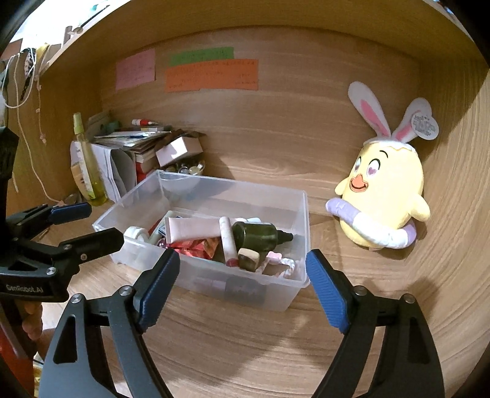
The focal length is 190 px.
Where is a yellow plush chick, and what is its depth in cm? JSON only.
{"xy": [382, 189], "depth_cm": 20.2}
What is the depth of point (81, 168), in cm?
29.8
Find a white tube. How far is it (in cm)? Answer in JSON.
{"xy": [230, 253], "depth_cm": 21.4}
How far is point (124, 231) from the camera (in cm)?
24.2
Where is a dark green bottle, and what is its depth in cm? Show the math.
Location: (261, 238)
Edges: (261, 252), (263, 223)
Apparent size = sqrt((263 - 261)^2 + (252 - 223)^2) = 29 px
Physical size: about 3.7 cm
Distance from the camera = focal length * physical size / apparent size = 190 * 3.7 / 29 = 24.2 cm
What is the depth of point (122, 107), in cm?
39.2
